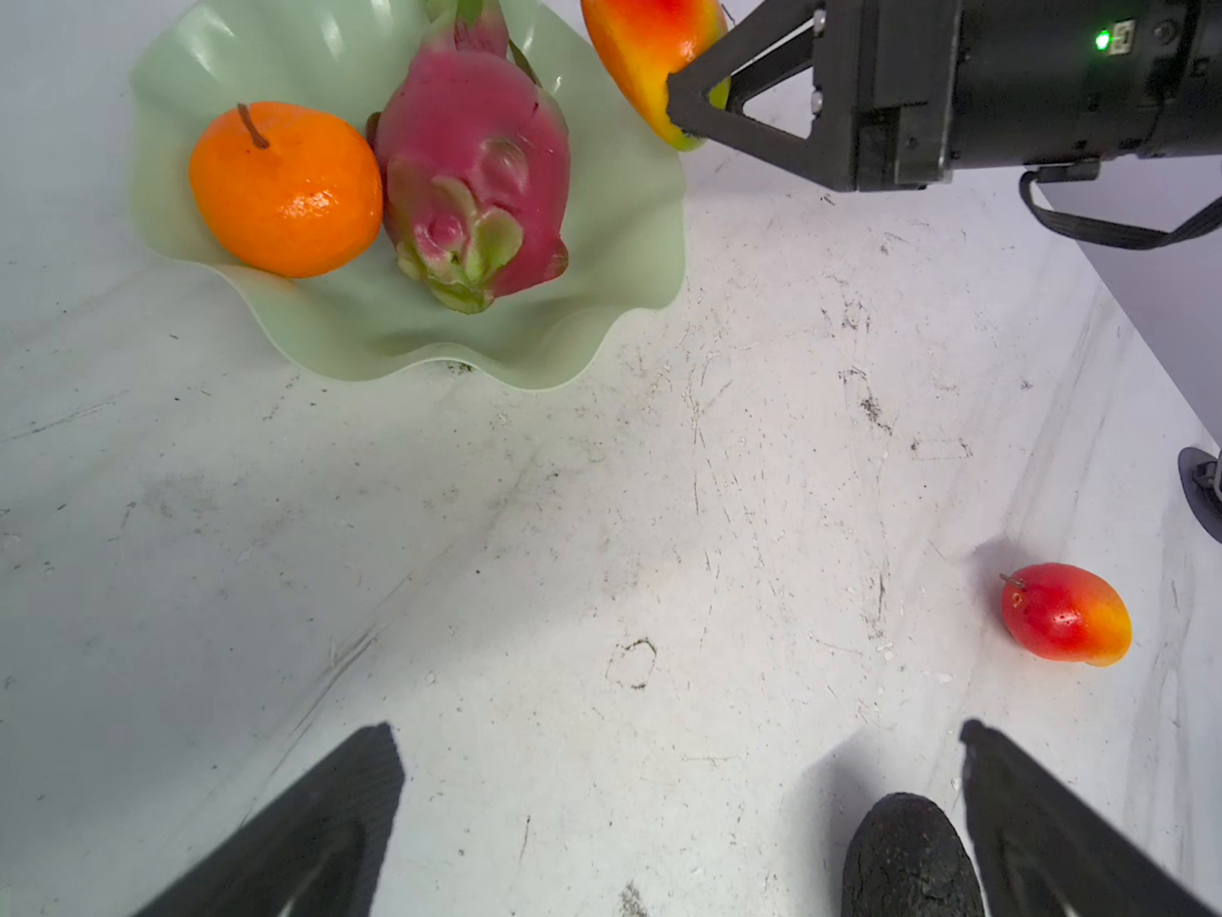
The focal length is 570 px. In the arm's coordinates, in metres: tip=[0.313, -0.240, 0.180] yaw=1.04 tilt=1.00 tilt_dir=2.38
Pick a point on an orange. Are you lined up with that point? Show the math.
Orange: at (286, 182)
Spot straight below the gripper: (547, 769)
Error right in the image ≈ -0.122 m
Error up in the image ≈ 0.172 m
Image right, in the arm's axes = (cos(yaw), sin(yaw)) = (cos(1.04), sin(1.04)) = (0.506, 0.862)
Image up, in the arm's axes = (-sin(yaw), cos(yaw)) = (-0.862, 0.506)
Move = error right × image right + error up × image up = -0.122 × (0.506, 0.862) + 0.172 × (-0.862, 0.506) = (-0.210, -0.018) m
Goal = tip + move = (0.313, -0.240) + (-0.210, -0.018) = (0.103, -0.258) m
Distance to move = √((-0.210)² + (-0.018)²) = 0.211 m
Lined up (within 0.02 m)? 0.211 ≥ 0.02, so no
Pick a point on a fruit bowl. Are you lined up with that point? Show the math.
Fruit bowl: at (308, 35)
Spot straight below the gripper: (547, 769)
Error right in the image ≈ -0.149 m
Error up in the image ≈ 0.284 m
Image right, in the arm's axes = (cos(yaw), sin(yaw)) = (cos(1.04), sin(1.04)) = (0.506, 0.862)
Image up, in the arm's axes = (-sin(yaw), cos(yaw)) = (-0.862, 0.506)
Move = error right × image right + error up × image up = -0.149 × (0.506, 0.862) + 0.284 × (-0.862, 0.506) = (-0.320, 0.015) m
Goal = tip + move = (0.313, -0.240) + (-0.320, 0.015) = (-0.007, -0.225) m
Distance to move = √((-0.320)² + 0.015²) = 0.320 m
Lined up (within 0.02 m)? 0.320 ≥ 0.02, so no
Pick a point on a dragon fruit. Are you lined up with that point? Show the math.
Dragon fruit: at (471, 137)
Spot straight below the gripper: (547, 769)
Error right in the image ≈ -0.064 m
Error up in the image ≈ 0.205 m
Image right, in the arm's axes = (cos(yaw), sin(yaw)) = (cos(1.04), sin(1.04)) = (0.506, 0.862)
Image up, in the arm's axes = (-sin(yaw), cos(yaw)) = (-0.862, 0.506)
Move = error right × image right + error up × image up = -0.064 × (0.506, 0.862) + 0.205 × (-0.862, 0.506) = (-0.209, 0.049) m
Goal = tip + move = (0.313, -0.240) + (-0.209, 0.049) = (0.104, -0.191) m
Distance to move = √((-0.209)² + 0.049²) = 0.215 m
Lined up (within 0.02 m)? 0.215 ≥ 0.02, so no
